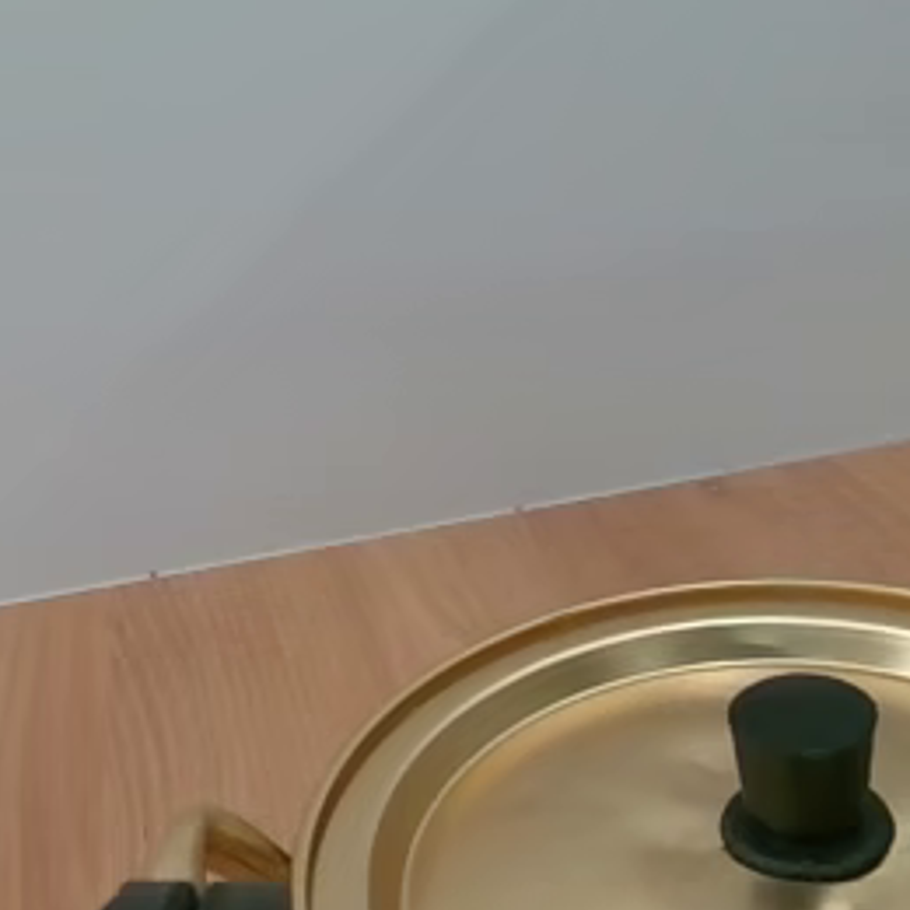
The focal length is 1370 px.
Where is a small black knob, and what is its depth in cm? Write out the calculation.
Pixel: (810, 778)
Opposite edges: (808, 673), (808, 880)
Span in the image = 880 - 673 = 207 px
Actual span ~ 3.2 cm
Depth = focal length * actual span / span in the image = 1370 * 3.2 / 207 = 21.2 cm
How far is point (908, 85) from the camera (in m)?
0.45
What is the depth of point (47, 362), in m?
0.46
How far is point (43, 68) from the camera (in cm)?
41.0
